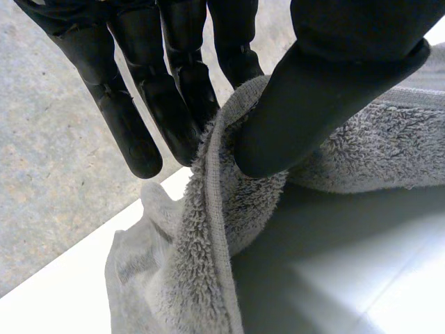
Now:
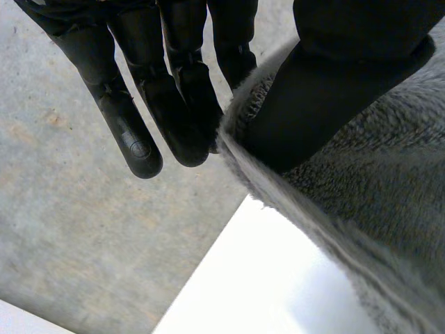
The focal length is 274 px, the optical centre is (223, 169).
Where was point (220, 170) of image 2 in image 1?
[116, 169]
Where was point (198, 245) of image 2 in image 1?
[68, 234]
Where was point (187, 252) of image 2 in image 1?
[53, 238]
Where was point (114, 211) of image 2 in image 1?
out of view
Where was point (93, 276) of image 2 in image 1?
out of view
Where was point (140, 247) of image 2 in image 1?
[0, 218]
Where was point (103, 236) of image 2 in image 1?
out of view
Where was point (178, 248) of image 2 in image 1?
[44, 232]
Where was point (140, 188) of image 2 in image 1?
[22, 159]
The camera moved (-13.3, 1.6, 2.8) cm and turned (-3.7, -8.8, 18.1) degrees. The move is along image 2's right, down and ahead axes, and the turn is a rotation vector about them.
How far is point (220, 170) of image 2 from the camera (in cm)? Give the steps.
Same point in image 1: (116, 169)
Lens distortion: small
With the camera's turn undone = (116, 169) rotated by (3.7, 8.8, -18.1) degrees = (164, 177)
Disparity in x = 164 - 220 = -56 px
Pixels from centre = 164 - 223 = -59 px
Depth = (focal length * move right - pixels from centre * move ahead) / disparity = (274 * (-13.3) - (-59) * 2.8) / (-56) = (-3644.2 - (-165.2)) / (-56) = -3479 / (-56) = 62.1 cm
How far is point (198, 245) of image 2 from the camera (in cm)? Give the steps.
Same point in image 1: (68, 234)
Lens distortion: small
With the camera's turn undone = (68, 234) rotated by (3.7, 8.8, -18.1) degrees = (143, 247)
Disparity in x = 143 - 198 = -55 px
Pixels from centre = 143 - 223 = -80 px
Depth = (focal length * move right - pixels from centre * move ahead) / disparity = (274 * (-13.3) - (-80) * 2.8) / (-55) = (-3644.2 - (-224)) / (-55) = -3420.2 / (-55) = 62.2 cm
